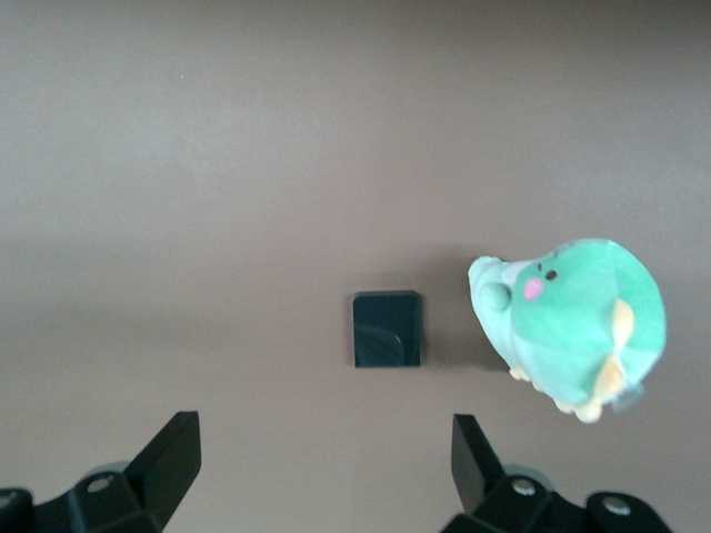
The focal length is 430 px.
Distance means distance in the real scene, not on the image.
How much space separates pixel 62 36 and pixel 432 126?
39.9cm

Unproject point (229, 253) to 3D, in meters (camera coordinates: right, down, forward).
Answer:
(-0.142, -0.016, 0.473)

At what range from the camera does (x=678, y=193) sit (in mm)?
441

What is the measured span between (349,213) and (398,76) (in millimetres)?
149

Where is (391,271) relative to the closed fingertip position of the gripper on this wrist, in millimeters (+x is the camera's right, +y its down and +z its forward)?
(47, -56, 304)

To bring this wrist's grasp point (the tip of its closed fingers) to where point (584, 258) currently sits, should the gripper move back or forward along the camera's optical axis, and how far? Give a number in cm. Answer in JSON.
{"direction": "forward", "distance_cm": 13.7}

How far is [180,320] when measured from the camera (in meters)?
0.487

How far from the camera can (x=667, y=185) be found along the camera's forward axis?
1.445 feet

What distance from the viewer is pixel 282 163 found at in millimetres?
456

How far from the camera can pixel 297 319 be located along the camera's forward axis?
18.93 inches

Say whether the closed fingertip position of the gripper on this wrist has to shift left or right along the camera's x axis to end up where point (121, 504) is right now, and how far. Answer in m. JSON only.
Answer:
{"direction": "left", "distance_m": 0.044}

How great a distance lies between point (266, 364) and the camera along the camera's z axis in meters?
0.490

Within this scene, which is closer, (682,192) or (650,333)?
(650,333)

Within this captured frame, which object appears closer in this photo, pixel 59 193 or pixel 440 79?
pixel 440 79

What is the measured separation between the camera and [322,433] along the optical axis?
0.499 meters

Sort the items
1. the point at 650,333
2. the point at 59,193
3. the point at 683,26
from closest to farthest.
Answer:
1. the point at 650,333
2. the point at 683,26
3. the point at 59,193

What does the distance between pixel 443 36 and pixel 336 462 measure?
0.482 meters

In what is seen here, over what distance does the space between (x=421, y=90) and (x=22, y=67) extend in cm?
42.3

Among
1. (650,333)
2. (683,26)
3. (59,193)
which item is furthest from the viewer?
(59,193)

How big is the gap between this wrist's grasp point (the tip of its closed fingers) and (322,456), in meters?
0.378

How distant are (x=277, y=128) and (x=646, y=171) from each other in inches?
15.16

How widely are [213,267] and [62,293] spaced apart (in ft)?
0.595

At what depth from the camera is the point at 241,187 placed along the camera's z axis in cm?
46.2

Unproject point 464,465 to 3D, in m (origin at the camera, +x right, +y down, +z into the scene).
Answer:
(0.032, 0.060, 0.129)

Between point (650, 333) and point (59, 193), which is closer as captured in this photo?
point (650, 333)

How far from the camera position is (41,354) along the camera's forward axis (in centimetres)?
50.0

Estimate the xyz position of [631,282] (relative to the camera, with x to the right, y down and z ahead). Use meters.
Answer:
(0.185, 0.010, 0.288)
